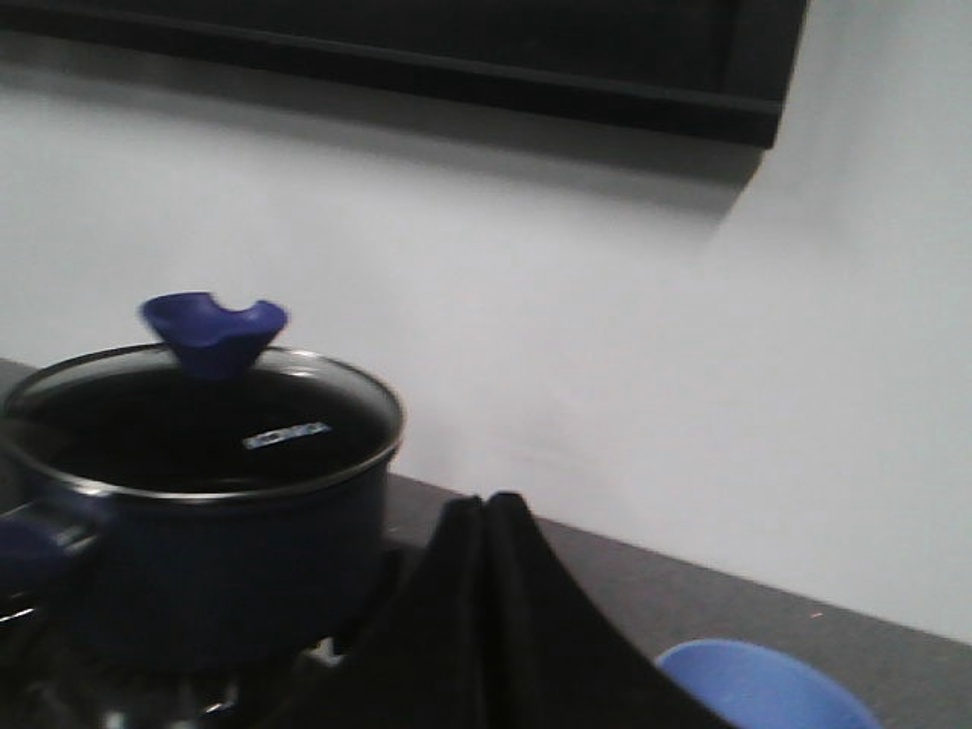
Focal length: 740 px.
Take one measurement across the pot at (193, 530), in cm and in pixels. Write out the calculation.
Physical span ≈ 12.1 cm
Edge pixels: (201, 377), (201, 669)
Apparent span = 669 - 377 = 292 px
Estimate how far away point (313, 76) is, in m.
0.508
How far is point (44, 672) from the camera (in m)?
0.350
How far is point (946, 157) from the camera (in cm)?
46.9
